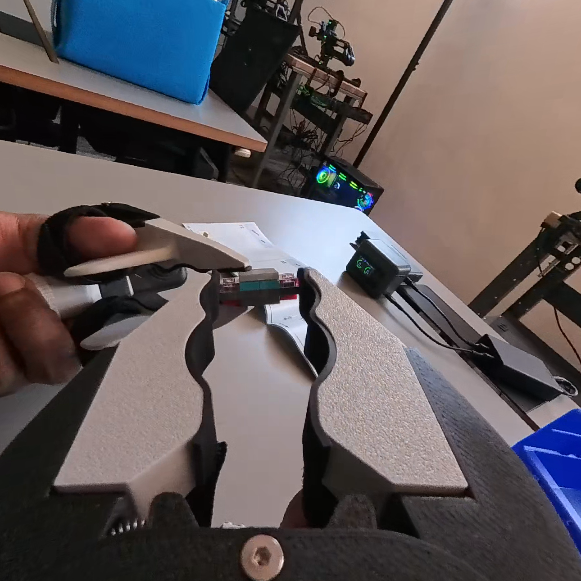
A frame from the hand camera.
distance from camera to the spot at column 94, row 36: 0.92 m
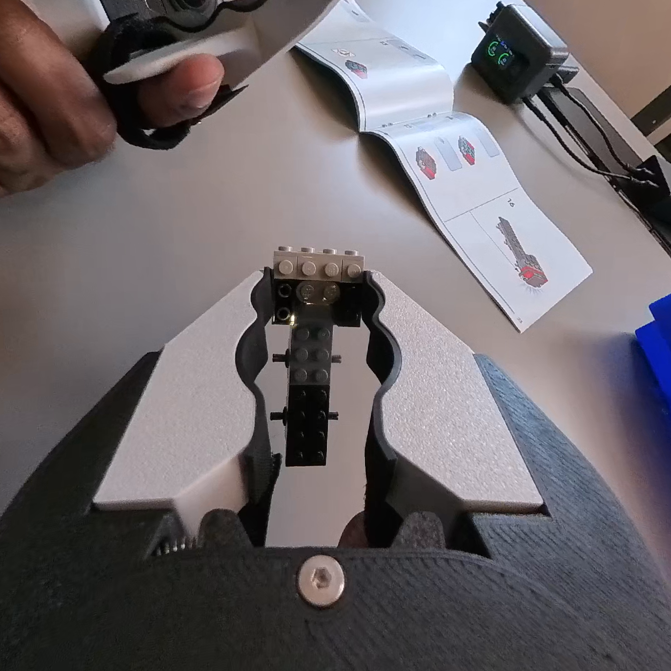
distance from camera to the spot at column 210, row 437: 0.07 m
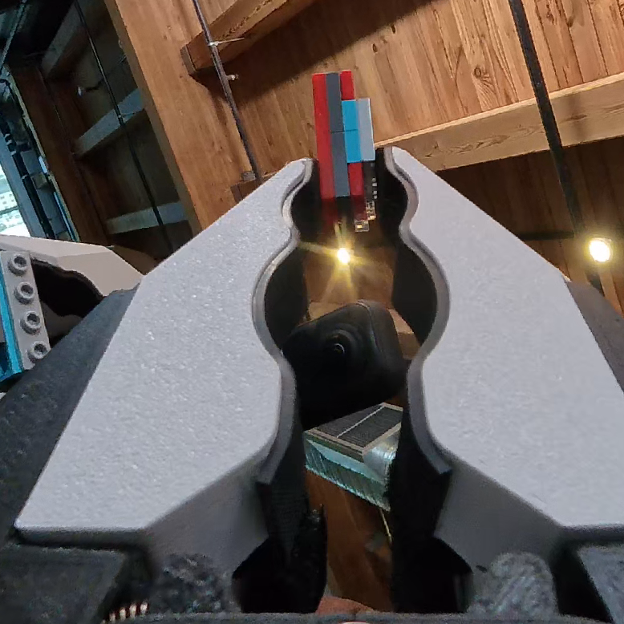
distance from camera to the spot at column 358, row 380: 0.28 m
